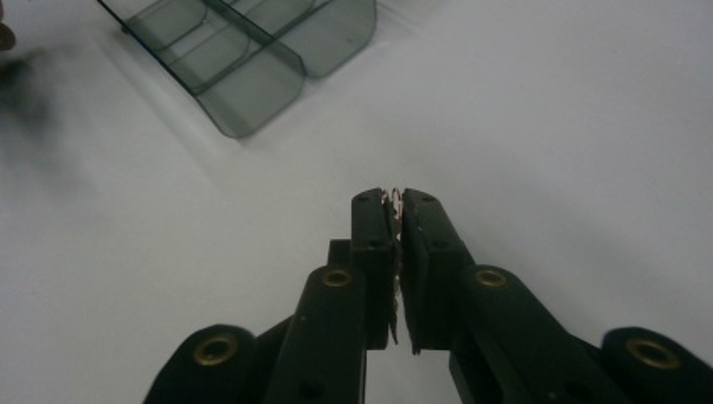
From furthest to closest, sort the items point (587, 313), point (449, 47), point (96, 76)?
point (96, 76)
point (449, 47)
point (587, 313)

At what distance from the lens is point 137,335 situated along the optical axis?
0.173 metres

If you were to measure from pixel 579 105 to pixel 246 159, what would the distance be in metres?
0.186

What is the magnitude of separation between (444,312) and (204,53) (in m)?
0.255

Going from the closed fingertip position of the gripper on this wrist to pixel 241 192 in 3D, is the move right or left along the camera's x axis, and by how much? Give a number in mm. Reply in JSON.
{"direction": "left", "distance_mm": 72}

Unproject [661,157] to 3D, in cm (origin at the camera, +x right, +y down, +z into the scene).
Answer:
(14.7, -2.2, 17.4)

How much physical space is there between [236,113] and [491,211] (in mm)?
157

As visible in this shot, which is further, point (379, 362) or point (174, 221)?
point (174, 221)

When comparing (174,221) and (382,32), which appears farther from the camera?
(382,32)

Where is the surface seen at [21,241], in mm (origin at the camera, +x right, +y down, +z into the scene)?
(-192, 22, 208)

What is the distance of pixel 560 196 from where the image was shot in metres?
0.173

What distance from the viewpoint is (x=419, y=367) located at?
149mm

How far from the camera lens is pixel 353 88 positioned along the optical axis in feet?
0.732

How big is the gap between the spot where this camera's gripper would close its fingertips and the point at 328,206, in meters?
0.080

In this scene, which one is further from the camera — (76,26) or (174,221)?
(76,26)

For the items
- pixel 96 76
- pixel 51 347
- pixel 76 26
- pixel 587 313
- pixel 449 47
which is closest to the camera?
pixel 587 313

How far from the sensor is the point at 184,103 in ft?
0.785

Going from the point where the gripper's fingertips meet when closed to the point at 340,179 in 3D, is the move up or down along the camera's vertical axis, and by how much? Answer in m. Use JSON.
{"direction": "up", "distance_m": 0.021}

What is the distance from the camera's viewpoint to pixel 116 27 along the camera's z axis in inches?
11.41

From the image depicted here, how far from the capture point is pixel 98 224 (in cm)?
20.5

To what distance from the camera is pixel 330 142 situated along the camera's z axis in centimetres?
20.7

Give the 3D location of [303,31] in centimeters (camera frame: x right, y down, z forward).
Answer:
(-3.6, -11.9, 25.3)

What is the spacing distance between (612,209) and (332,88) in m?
0.163

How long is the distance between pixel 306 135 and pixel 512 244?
12.4 centimetres

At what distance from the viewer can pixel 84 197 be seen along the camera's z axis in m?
0.216

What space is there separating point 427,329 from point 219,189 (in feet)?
0.525

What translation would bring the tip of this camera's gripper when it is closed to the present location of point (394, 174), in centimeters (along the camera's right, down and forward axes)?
(1.2, -2.3, 8.0)
